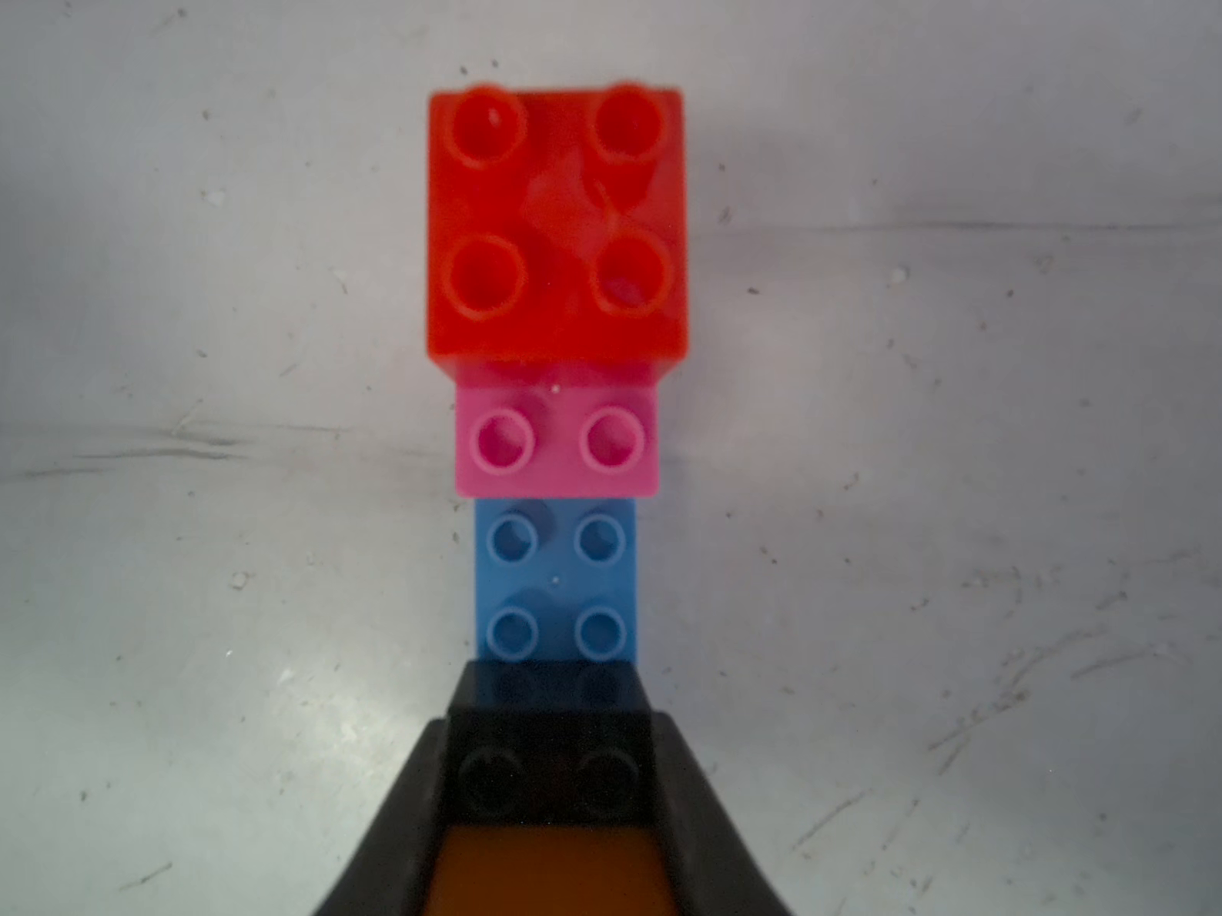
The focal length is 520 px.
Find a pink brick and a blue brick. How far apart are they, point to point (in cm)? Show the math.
Pink brick: pixel (555, 434), depth ≈ 8.9 cm
Blue brick: pixel (555, 549), depth ≈ 9.7 cm
Gap in the image plane ≈ 2.0 cm
Depth gap = 9.7 − 8.9 = 0.8 cm
Total distance = √(gap in the image plane² + depth gap²) = √(2.0² + 0.8²) = 2.2 cm
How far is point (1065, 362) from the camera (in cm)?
10.9
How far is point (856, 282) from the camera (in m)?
0.109
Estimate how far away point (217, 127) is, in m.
0.108
